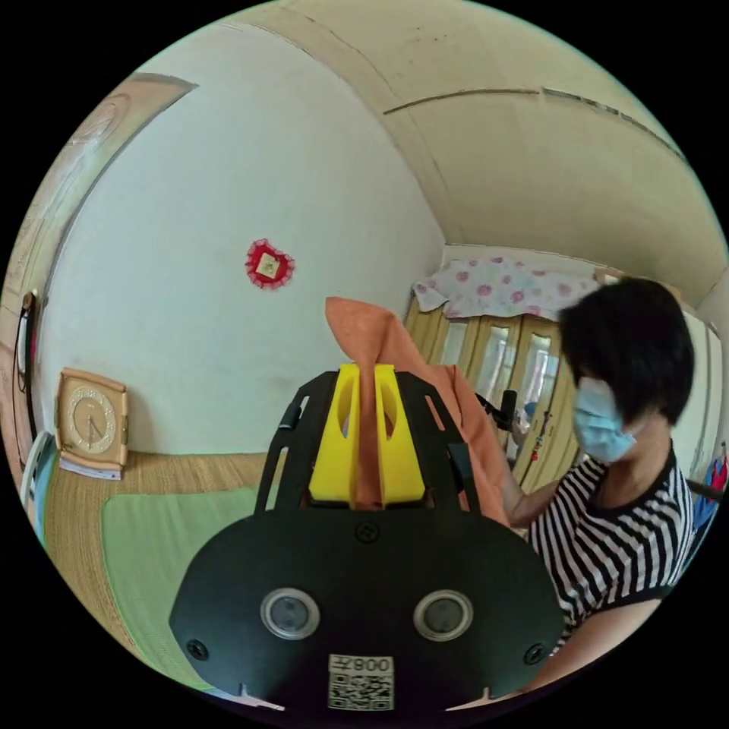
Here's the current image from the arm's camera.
Input: Camera distance of the surface at (226, 405)? Measure in centimetres. Leave out the unit.
Output: 99.0
Input: Camera distance of the surface at (292, 314)? Measure in centimetres. Leave out the unit.
Output: 116.6
Input: Camera distance of the surface at (232, 494)? Measure in centimetres. Leave out the unit.
Output: 78.0
Input: Camera distance of the surface at (525, 361)? Measure in centimetres. Leave out the unit.
Output: 151.5
Input: Camera distance of the surface at (502, 373)? Measure in centimetres. Leave out the unit.
Output: 161.0
Input: Camera distance of the surface at (214, 293)? Measure in centimetres. Leave out the unit.
Output: 80.0
Input: How long would a straight line from the surface at (226, 405) to the surface at (502, 373) be? Measure in centimetres. Leave out the unit.
Output: 200.4
